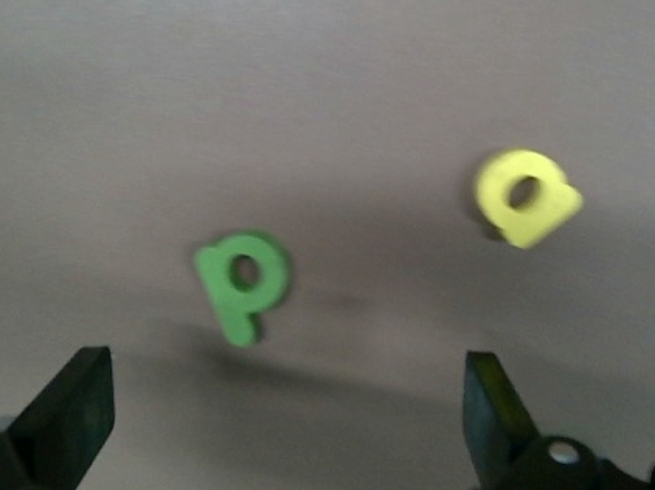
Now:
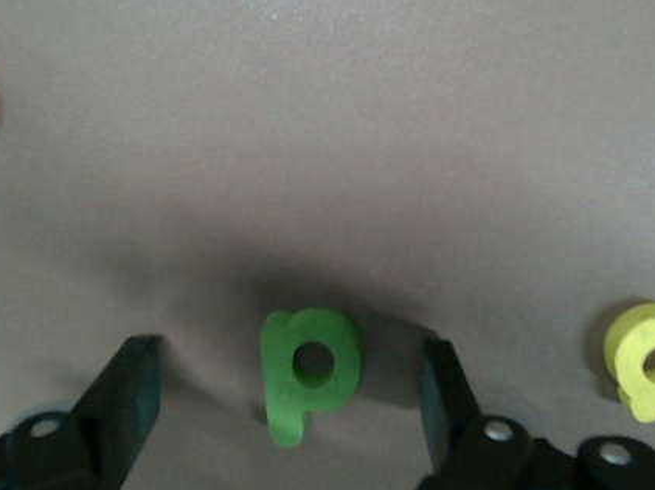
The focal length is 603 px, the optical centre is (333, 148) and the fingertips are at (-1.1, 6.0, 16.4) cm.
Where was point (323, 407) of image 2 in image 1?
[263, 305]
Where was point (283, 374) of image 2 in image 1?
[222, 288]
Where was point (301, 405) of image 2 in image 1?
[244, 308]
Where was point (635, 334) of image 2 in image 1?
[494, 178]
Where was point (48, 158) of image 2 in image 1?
[6, 176]
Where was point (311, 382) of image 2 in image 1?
[246, 288]
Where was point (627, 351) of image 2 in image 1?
[492, 194]
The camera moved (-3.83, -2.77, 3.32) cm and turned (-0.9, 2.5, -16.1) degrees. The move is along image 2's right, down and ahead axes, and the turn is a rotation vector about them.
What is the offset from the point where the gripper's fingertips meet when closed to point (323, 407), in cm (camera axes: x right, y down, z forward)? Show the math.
Same point in image 1: (263, 305)
Lens distortion: small
Without the rotation = (263, 305) rotated by (0.9, -2.5, 16.1) degrees = (197, 267)
Disparity in y = 267 − 407 = -140 px
Pixels from centre = 267 − 148 = 119 px
Depth = (focal length × move down − pixels from centre × move ahead) / disparity = (603 × (-2.77) − 119 × 3.32) / (-140) = (-1670.31 − 395.08) / (-140) = -2065.39 / (-140) = 14.8 cm
Right of the camera = (x − centre x) × depth / focal length = (323 − 333) × 14.8 / 603 = -0.2 cm
Down from the camera = (y − centre y) × depth / focal length = (407 − 148) × 14.8 / 603 = 6.4 cm
Offset = (right, down, depth) − fingertips = (-0.2, 6.4, 14.8) − (-1.1, 6.0, 16.4) = (0.9, 0.4, -1.6) cm
Is that point where the fingertips would close? yes
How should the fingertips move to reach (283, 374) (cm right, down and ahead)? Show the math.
Same point in image 1: (222, 288)
Lens distortion: small
Without the rotation = (222, 288) rotated by (0.9, -2.5, 16.1) degrees = (162, 239)
Disparity in y = 239 − 374 = -135 px
Pixels from centre = 239 − 148 = 91 px
Depth = (focal length × move down − pixels from centre × move ahead) / disparity = (603 × (-2.77) − 91 × 3.32) / (-135) = (-1670.31 − 302.12) / (-135) = -1972.43 / (-135) = 14.6 cm
Right of the camera = (x − centre x) × depth / focal length = (283 − 333) × 14.6 / 603 = -1.2 cm
Down from the camera = (y − centre y) × depth / focal length = (374 − 148) × 14.6 / 603 = 5.5 cm
Offset = (right, down, depth) − fingertips = (-1.2, 5.5, 14.6) − (-1.1, 6.0, 16.4) = (-0.1, -0.5, -1.8) cm
Is that point where the fingertips would close? yes
